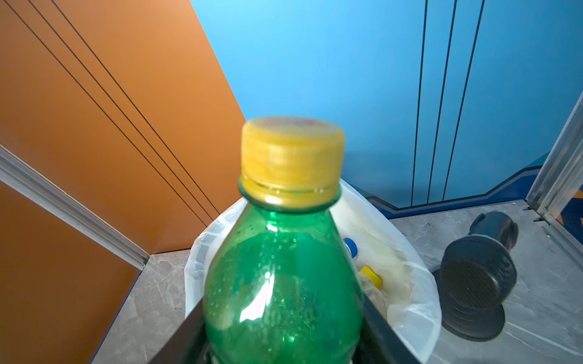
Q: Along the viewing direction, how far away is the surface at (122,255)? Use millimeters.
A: 728 millimeters.
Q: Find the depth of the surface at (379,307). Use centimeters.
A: 21.9 centimeters.
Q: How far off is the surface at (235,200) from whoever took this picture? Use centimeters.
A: 56.8 centimeters.
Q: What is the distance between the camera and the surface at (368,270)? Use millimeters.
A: 301 millimeters.
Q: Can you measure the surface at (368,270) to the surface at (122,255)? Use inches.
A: 32.7 inches.
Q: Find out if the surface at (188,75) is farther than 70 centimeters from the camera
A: No.
